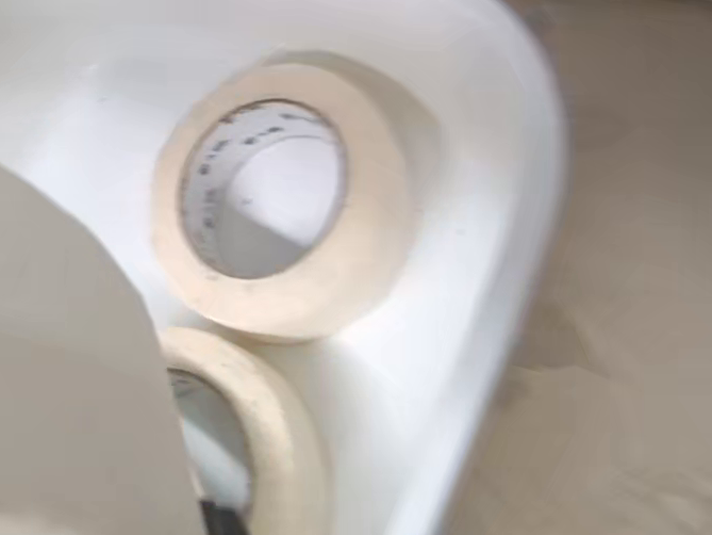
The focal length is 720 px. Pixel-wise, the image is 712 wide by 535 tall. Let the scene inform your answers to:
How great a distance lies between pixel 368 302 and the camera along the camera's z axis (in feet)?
1.064

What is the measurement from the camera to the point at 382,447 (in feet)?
1.055

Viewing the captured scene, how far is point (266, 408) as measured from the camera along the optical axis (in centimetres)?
29.7

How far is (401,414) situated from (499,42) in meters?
0.144

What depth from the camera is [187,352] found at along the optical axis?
314 mm

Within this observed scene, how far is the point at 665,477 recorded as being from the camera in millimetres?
295

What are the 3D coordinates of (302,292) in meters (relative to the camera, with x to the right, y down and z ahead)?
(-0.023, 0.009, 0.306)

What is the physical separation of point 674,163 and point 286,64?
154mm

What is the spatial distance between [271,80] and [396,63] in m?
0.057

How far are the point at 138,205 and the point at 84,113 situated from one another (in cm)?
8.1

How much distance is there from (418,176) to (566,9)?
3.70 inches

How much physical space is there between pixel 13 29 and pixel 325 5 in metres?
0.198

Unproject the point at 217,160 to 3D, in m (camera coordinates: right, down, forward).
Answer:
(-0.069, -0.049, 0.358)

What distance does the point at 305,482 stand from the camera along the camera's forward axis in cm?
29.7

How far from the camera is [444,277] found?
0.331 meters

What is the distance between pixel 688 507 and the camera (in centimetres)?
29.1

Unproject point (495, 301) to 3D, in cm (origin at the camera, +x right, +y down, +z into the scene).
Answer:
(3.5, 0.7, 23.0)

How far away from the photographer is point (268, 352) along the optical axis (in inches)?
13.51
